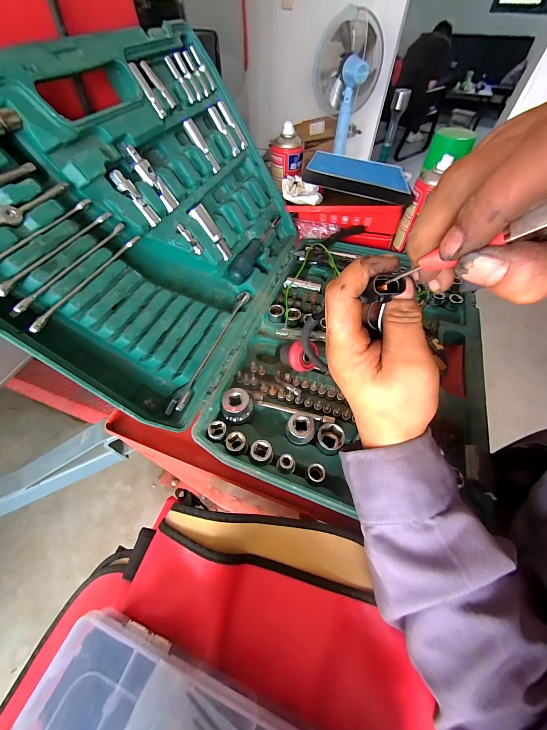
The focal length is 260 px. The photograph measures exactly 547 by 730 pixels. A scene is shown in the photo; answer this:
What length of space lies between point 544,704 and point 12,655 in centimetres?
158.7

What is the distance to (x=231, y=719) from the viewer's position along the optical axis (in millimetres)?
167

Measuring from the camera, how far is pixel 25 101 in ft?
0.721

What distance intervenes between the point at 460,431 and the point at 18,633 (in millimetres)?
1612

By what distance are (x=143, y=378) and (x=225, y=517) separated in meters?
0.182

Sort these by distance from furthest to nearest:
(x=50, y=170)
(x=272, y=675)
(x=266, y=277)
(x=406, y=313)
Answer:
(x=266, y=277) > (x=50, y=170) > (x=272, y=675) > (x=406, y=313)

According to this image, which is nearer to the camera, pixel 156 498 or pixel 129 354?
pixel 129 354

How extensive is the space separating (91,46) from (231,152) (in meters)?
0.201

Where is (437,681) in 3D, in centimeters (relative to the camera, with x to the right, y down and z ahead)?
(11.0, 21.3, 17.7)

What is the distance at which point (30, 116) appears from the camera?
0.731 ft

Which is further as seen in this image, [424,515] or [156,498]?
[156,498]

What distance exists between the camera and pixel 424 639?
0.606 feet

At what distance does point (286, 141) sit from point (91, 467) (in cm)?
115.8

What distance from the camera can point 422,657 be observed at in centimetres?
18.5

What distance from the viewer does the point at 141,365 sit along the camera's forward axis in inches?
11.98

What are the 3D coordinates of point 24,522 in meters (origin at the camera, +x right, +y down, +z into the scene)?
(-1.095, 0.691, 1.155)

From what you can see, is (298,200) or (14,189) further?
(298,200)

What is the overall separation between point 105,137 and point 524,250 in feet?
1.233

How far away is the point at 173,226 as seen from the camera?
33.1 cm

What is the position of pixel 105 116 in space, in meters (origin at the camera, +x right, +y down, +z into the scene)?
(-0.170, -0.250, 0.265)

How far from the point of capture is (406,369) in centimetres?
16.6

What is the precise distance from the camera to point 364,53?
1.708m

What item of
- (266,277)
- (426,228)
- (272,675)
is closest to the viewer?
(426,228)
